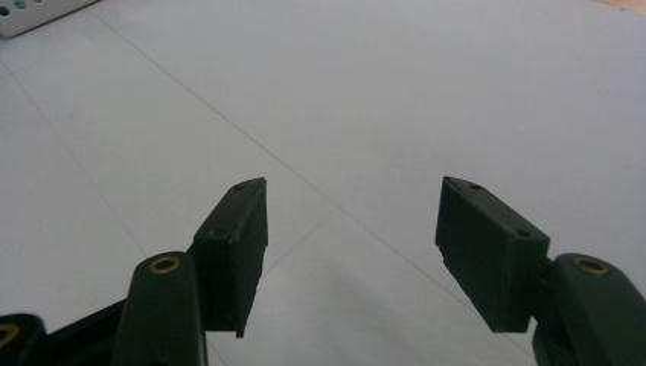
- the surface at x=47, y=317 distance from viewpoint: 16 centimetres.
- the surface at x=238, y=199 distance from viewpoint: 9 centimetres.
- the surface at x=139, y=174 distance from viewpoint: 21 centimetres.
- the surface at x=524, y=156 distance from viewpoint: 20 centimetres.
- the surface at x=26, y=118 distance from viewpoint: 25 centimetres.
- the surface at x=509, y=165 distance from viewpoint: 20 centimetres.
